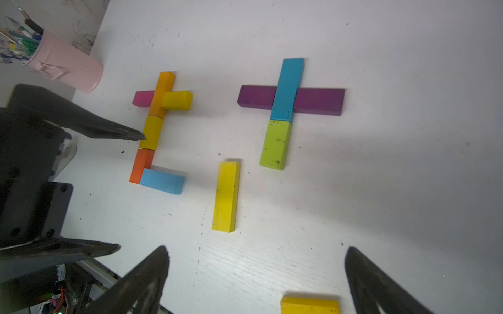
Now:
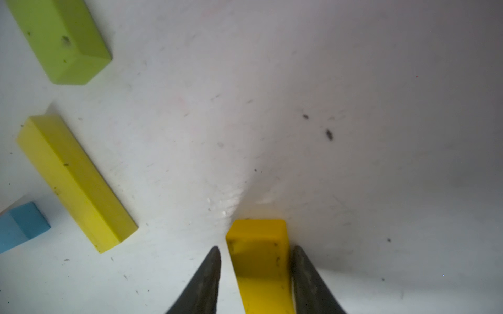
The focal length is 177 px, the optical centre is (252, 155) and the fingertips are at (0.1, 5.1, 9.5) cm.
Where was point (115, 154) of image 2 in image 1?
[252, 195]
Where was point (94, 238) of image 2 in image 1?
[216, 220]
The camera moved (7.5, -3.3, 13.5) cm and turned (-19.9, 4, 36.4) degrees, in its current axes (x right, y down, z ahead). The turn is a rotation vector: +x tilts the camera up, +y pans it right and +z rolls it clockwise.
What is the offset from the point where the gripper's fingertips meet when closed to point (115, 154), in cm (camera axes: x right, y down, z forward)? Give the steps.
Same point in image 1: (252, 195)
Lens distortion: small
Corrected for the turn = (252, 195) rotated by (19.9, -4, -36.4) degrees = (245, 133)
Disparity in x = 245 - 115 = 130 px
Pixels from centre = 245 - 252 = -7 px
Depth = (focal length * move right - pixels from centre * move ahead) / disparity = (177 * 7.5 - (-7) * 13.5) / 130 = (1327.5 - (-94.5)) / 130 = 1422 / 130 = 10.9 cm
Right of the camera = (x - centre x) * depth / focal length = (115 - 252) * 10.9 / 177 = -8.4 cm
Down from the camera = (y - centre y) * depth / focal length = (154 - 155) * 10.9 / 177 = -0.1 cm
Offset = (right, down, depth) - fingertips = (-8.4, -0.1, 10.9) - (0.1, 5.1, 9.5) = (-8.5, -5.2, 1.4) cm
Between the fingers? no
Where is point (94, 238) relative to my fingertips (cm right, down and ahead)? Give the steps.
Same point in image 1: (216, 220)
Lens distortion: small
Corrected for the turn = (216, 220) rotated by (19.9, -4, -36.4) degrees = (232, 171)
Disparity in x = 232 - 94 = 138 px
Pixels from centre = 232 - 252 = -20 px
Depth = (focal length * move right - pixels from centre * move ahead) / disparity = (177 * 7.5 - (-20) * 13.5) / 138 = (1327.5 - (-270)) / 138 = 1597.5 / 138 = 11.6 cm
Right of the camera: about -10.4 cm
Down from the camera: about 5.1 cm
Offset = (right, down, depth) - fingertips = (-10.4, 5.1, 11.6) - (0.1, 5.1, 9.5) = (-10.5, 0.0, 2.1) cm
Between the fingers? no
